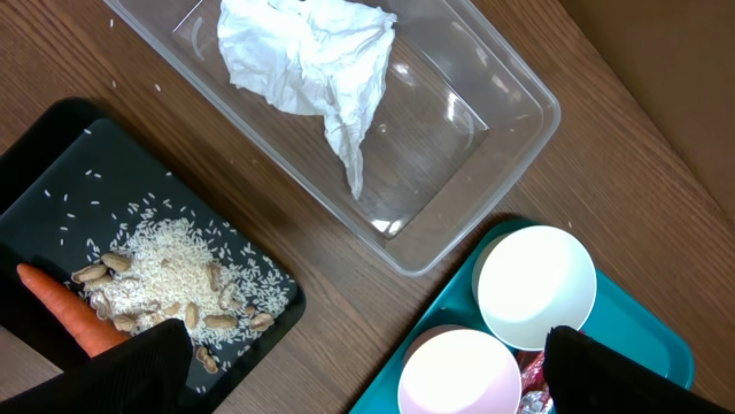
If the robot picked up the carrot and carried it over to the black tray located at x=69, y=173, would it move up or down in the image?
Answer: up
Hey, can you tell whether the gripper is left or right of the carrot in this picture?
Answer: right
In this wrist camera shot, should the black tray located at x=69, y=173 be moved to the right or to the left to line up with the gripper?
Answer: right
